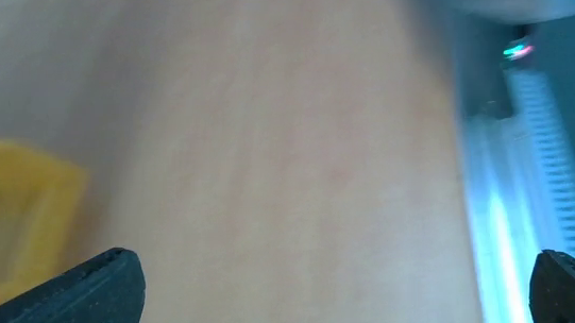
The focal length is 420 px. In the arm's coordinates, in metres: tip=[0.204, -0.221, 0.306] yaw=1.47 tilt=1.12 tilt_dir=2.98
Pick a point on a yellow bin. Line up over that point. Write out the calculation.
Yellow bin: pixel (40, 188)
Spot straight below the gripper: below the image
Offset right in the image ≈ -0.237 m
Offset up in the image ≈ 0.150 m
Image right, in the arm's axes = (cos(yaw), sin(yaw)) = (cos(1.47), sin(1.47)) = (0.101, 0.995)
Image up, in the arm's axes = (-sin(yaw), cos(yaw)) = (-0.995, 0.101)
Move = offset right * image right + offset up * image up = -0.237 * (0.101, 0.995) + 0.150 * (-0.995, 0.101) = (-0.173, -0.221) m
Target = tip + move = (0.204, -0.221) + (-0.173, -0.221) = (0.031, -0.442) m
Length of the move = sqrt((-0.173)^2 + (-0.221)^2) = 0.281 m
Lined up before the move (within 0.02 m)? 0.281 >= 0.02, so no
